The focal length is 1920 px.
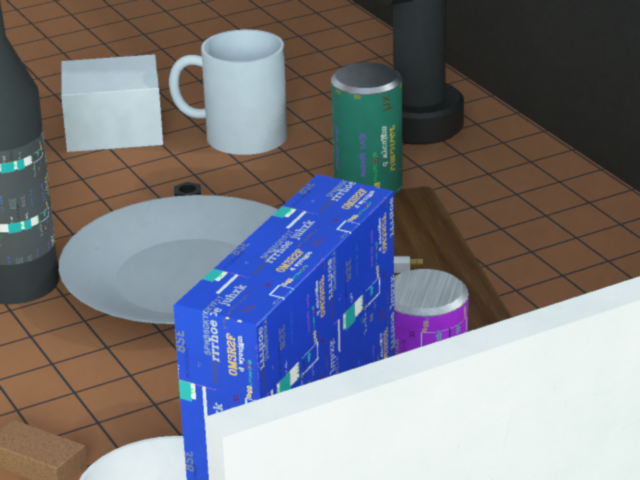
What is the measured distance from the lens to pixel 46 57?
215.1 cm

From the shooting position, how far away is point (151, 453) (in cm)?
142.7

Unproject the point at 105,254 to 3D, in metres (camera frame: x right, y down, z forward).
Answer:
(-0.194, 0.013, 1.739)

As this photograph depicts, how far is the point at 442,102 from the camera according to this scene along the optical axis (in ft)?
6.37

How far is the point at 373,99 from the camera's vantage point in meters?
1.77

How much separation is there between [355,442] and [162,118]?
1.08 metres

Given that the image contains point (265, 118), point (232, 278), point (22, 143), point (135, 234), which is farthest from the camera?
point (265, 118)

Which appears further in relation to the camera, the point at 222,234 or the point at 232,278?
the point at 222,234

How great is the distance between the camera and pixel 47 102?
204.8 centimetres

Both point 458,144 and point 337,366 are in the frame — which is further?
point 458,144

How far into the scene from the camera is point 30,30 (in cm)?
221.9

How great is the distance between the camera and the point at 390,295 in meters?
1.30

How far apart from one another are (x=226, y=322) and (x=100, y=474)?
31.2 cm

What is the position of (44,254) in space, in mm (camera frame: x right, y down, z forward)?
(-241, 13, 1682)

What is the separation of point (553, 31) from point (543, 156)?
0.41 metres

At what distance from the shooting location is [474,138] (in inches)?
76.61

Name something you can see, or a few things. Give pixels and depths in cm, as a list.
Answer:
- box [111,103]: 192.2 cm
- can [367,125]: 178.3 cm

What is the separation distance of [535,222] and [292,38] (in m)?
0.50
